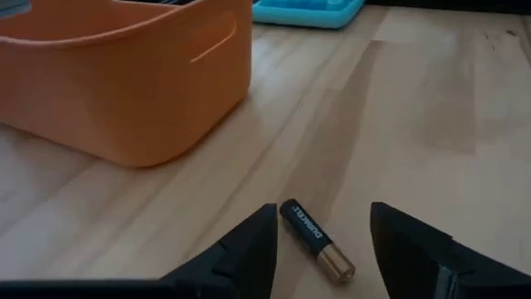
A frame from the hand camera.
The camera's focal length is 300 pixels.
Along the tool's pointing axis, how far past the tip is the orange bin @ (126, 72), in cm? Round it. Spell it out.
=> three centimetres
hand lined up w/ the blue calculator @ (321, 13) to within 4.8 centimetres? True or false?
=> false
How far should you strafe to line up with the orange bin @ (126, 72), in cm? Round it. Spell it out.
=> left: eight centimetres
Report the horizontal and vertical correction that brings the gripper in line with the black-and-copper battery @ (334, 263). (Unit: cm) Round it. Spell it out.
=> right: one centimetre; down: two centimetres
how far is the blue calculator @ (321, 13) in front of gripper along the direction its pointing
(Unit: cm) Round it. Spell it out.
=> twenty-four centimetres
